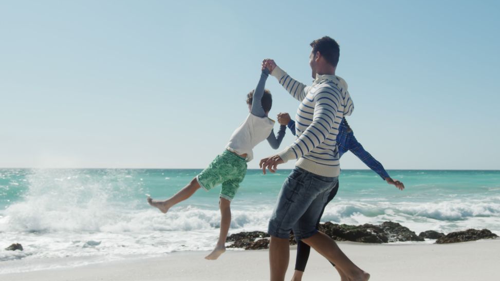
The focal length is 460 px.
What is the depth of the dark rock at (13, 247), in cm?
734.0
